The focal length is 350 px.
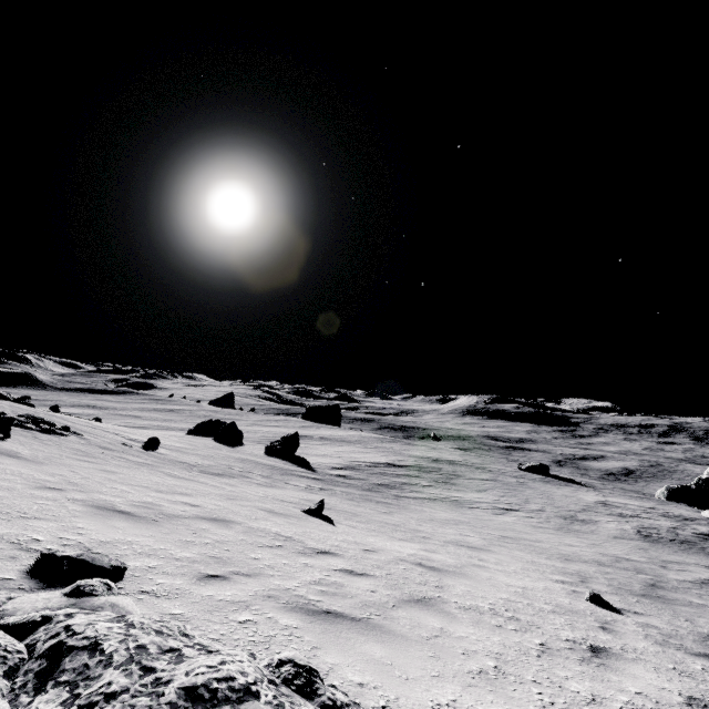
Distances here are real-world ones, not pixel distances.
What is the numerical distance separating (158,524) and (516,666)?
5216 mm

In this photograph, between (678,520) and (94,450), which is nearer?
(94,450)

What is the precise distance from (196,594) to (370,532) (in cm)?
726

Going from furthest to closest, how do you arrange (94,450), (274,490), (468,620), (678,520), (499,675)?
(678,520)
(274,490)
(94,450)
(468,620)
(499,675)

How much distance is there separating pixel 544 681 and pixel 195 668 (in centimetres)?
337

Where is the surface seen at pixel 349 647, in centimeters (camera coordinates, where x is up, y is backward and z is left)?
(-257, -311, 4)

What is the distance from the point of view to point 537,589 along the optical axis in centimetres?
725

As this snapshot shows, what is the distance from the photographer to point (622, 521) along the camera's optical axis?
67.7ft

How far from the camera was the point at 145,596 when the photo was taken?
3170 millimetres

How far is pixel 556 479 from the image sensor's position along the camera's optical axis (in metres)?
36.9

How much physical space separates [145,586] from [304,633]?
158 cm

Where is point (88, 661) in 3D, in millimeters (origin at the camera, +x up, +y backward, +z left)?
(-1540, -1776, 1335)

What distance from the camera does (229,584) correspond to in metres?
3.95

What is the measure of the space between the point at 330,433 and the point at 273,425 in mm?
16932

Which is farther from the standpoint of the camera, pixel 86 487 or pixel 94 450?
pixel 94 450

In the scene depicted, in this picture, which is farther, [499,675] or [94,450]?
[94,450]

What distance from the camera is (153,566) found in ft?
12.9

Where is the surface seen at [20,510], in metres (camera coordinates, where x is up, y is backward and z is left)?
(-2.04, -4.64, 4.37)

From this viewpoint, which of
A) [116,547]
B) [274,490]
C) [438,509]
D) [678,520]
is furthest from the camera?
[678,520]

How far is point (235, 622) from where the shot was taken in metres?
3.08

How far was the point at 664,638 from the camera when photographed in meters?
5.64

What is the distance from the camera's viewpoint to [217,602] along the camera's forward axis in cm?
341

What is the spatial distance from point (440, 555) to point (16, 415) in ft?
52.8
